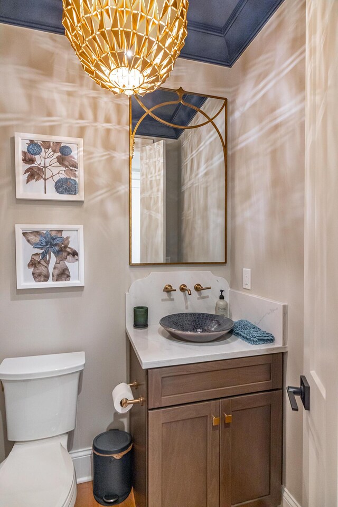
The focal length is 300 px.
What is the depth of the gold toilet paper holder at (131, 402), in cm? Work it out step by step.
Edge pixels: (119, 403), (144, 401)
Actual size ≈ 12.3 cm
Size in the image = sqrt((144 - 119)^2 + (403 - 401)^2) = 25 px
Depth = focal length * actual size / size in the image = 300 * 12.3 / 25 = 147.6 cm
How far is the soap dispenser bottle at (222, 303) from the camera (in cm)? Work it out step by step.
Edge pixels: (221, 289), (221, 315)
Actual size ≈ 17.1 cm
Size in the image = 315 - 289 = 26 px
Depth = focal length * actual size / size in the image = 300 * 17.1 / 26 = 197.3 cm
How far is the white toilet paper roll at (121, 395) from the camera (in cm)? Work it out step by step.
Edge pixels: (122, 382), (122, 413)
Actual size ≈ 15.9 cm
Size in the image = 413 - 382 = 31 px
Depth = focal length * actual size / size in the image = 300 * 15.9 / 31 = 153.9 cm
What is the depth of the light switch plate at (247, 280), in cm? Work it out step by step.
Edge pixels: (246, 268), (246, 289)
Actual size ≈ 13.4 cm
Size in the image = 289 - 268 = 21 px
Depth = focal length * actual size / size in the image = 300 * 13.4 / 21 = 191.4 cm
